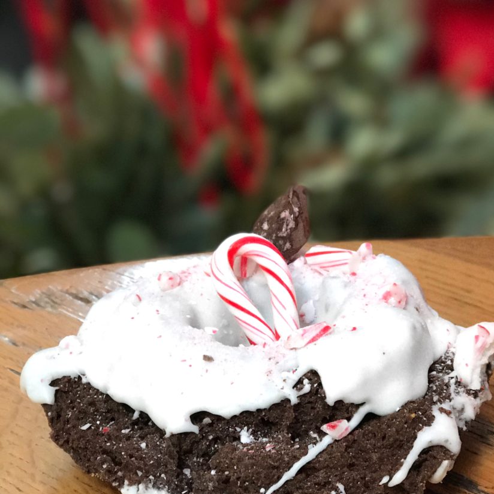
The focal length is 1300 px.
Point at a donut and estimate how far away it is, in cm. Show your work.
Position in the image: (268, 382)
Edge pixels: (28, 392), (493, 371)
Size in pixels = sqrt((493 - 28)^2 + (392 - 371)^2) = 465 px
True size ≈ 9.0 cm
Distance from the camera = focal length * true size / size in pixels = 1300 * 9.0 / 465 = 25.2 cm
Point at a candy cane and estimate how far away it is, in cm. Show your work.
Position in the image: (236, 295)
Edge pixels: (230, 237), (280, 336)
Size in pixels = sqrt((280 - 230)^2 + (336 - 237)^2) = 111 px
True size ≈ 2.3 cm
Distance from the camera = focal length * true size / size in pixels = 1300 * 2.3 / 111 = 26.9 cm
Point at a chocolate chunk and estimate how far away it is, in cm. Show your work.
Position in the image: (286, 222)
Edge pixels: (285, 261), (295, 185)
Size in pixels = sqrt((295 - 285)^2 + (261 - 185)^2) = 77 px
True size ≈ 1.6 cm
Distance from the camera = focal length * true size / size in pixels = 1300 * 1.6 / 77 = 27.0 cm
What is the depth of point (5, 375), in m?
0.300
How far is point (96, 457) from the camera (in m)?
0.255
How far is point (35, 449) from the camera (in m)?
0.274
